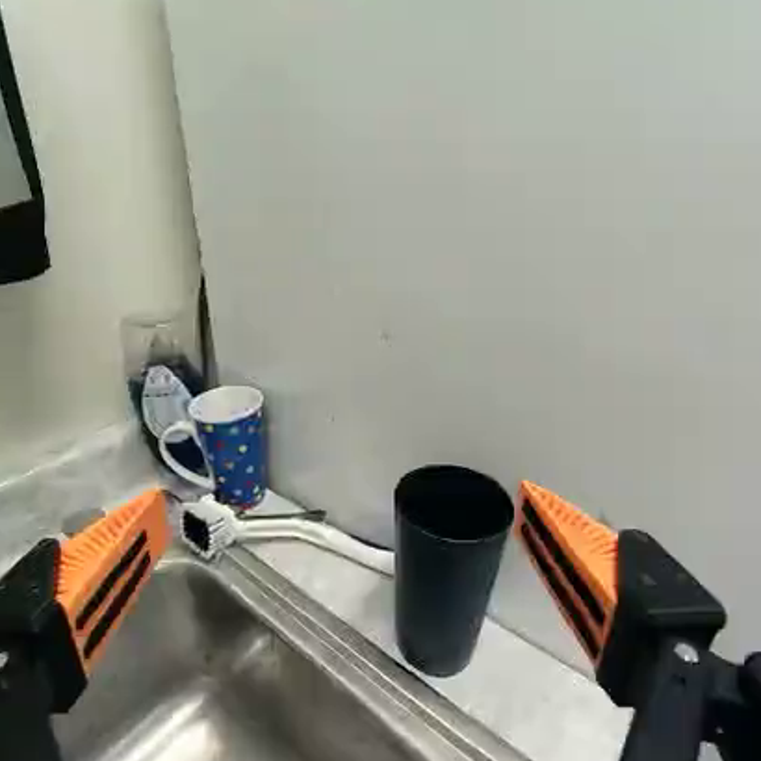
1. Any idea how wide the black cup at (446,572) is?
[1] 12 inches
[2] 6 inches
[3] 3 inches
3
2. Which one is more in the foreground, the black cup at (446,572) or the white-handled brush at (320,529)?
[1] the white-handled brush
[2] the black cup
2
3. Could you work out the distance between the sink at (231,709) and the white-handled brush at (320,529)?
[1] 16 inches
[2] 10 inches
2
